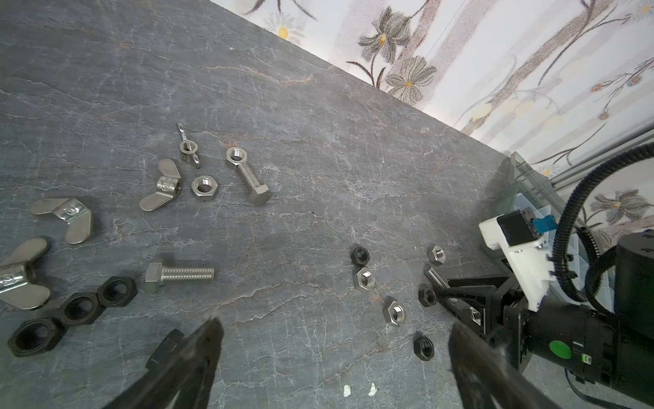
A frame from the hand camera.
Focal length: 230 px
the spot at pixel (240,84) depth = 13.5 in.
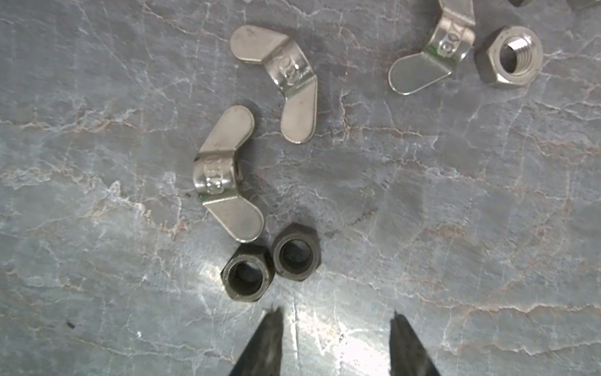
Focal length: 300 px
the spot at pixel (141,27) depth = 5.4 in.
